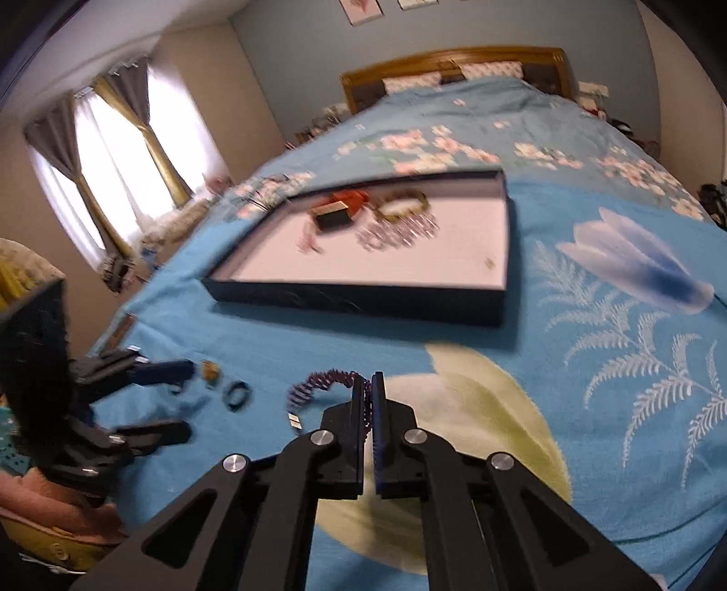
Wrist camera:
Find out if the spot at 523,281 is farther than 30 cm from the camera
Write 1 for yes and 0 for no.
0
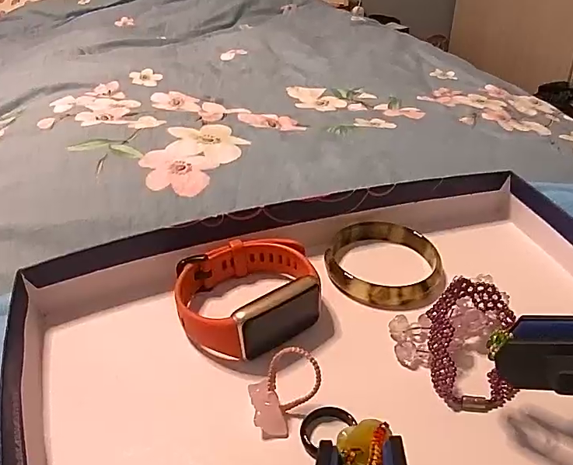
Find out if the spot at 324,126 is farther than 100 cm from the camera
Write 1 for yes and 0 for no.
0
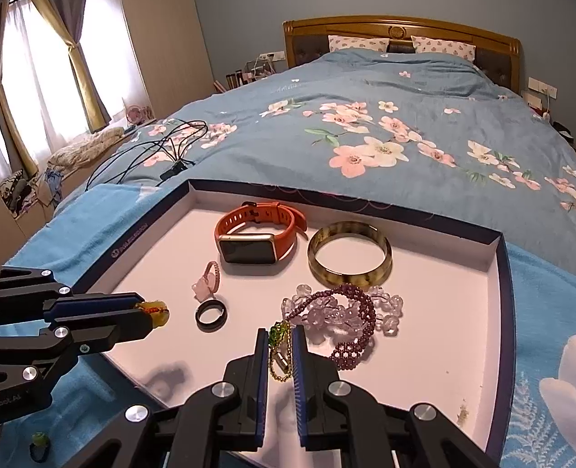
Find out if the spot at 88,114 is farther than 80 cm from the camera
Write 1 for yes and 0 for no.
1
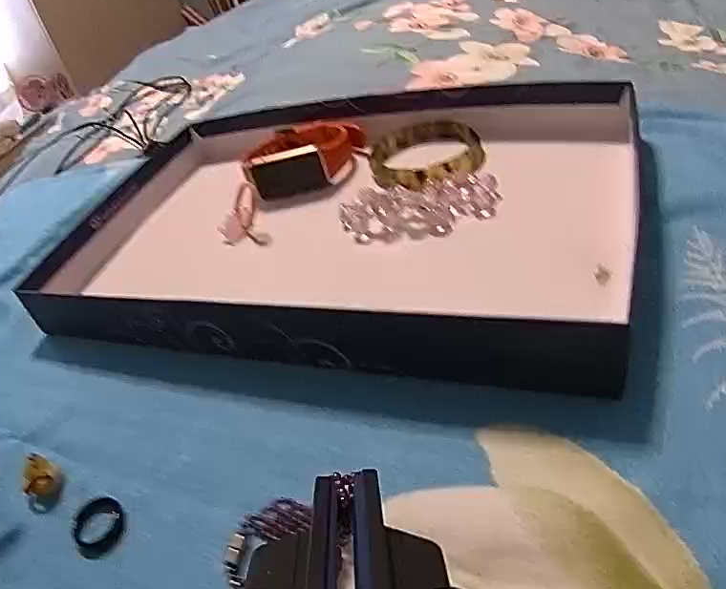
Find out if the spot at 524,429 is farther than 7.7 cm from the camera
Write 1 for yes and 0 for no.
1
